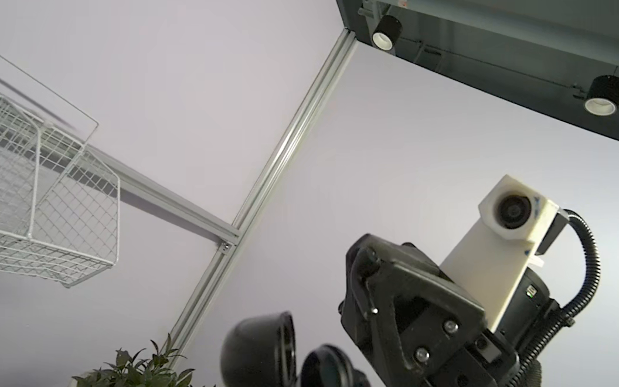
[request] Please report the distance between the lens and the point at (x=36, y=72). Answer in centimetres. Just the number.
[reply] 45.5
[request] Which would the camera see as farther away: the point at (x=214, y=324) or the point at (x=276, y=356)?
[reply] point at (x=214, y=324)
[request] Estimate the camera's range to the point at (x=453, y=93). Answer in centimetres. Just the number.
[reply] 90.1
